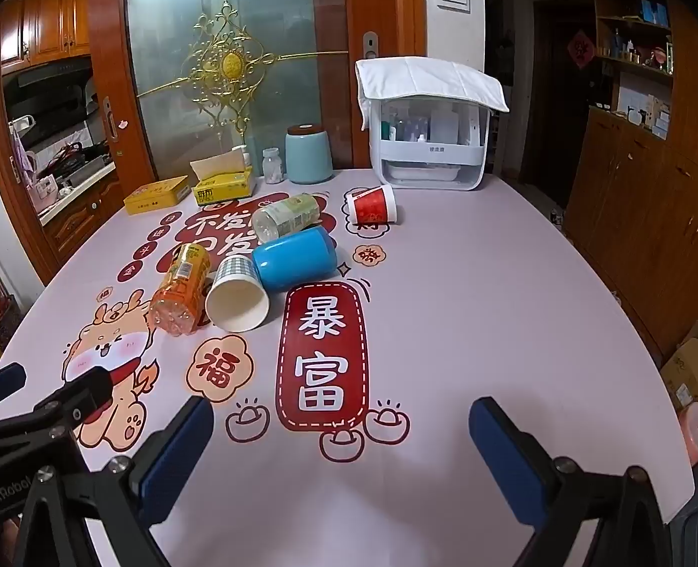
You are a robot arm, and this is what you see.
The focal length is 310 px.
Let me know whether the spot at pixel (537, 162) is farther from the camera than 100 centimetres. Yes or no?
yes
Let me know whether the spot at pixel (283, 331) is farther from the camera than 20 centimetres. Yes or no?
yes
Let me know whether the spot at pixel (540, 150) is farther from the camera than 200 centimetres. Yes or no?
yes
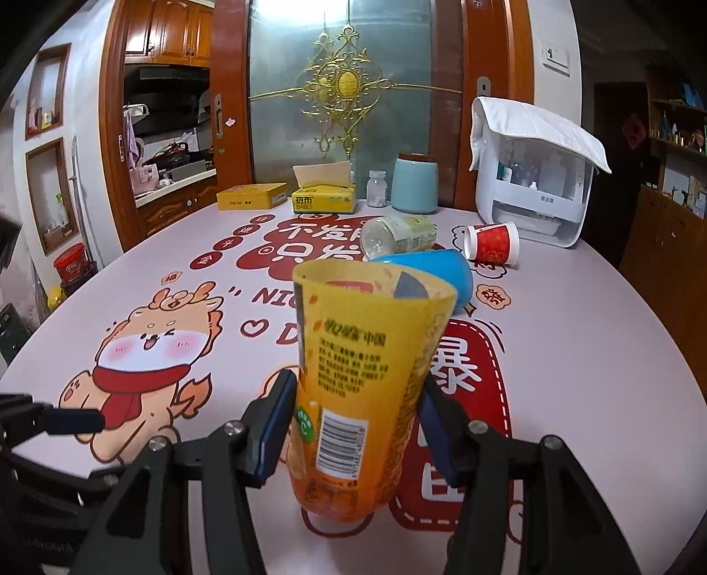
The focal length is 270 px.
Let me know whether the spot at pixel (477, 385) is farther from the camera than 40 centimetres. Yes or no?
no
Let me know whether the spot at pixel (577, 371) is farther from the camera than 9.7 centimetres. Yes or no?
yes
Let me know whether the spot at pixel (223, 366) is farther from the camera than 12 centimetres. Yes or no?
yes
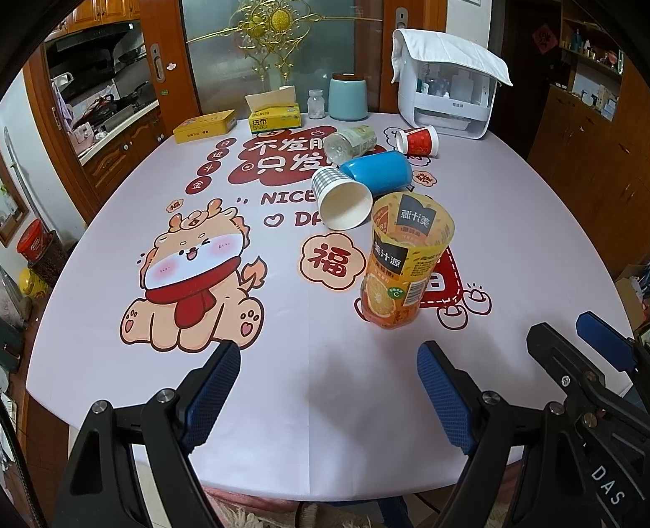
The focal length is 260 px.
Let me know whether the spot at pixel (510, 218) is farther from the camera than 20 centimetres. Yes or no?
yes
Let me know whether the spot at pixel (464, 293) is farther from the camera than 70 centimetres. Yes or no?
no
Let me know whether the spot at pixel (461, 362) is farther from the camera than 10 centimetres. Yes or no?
yes
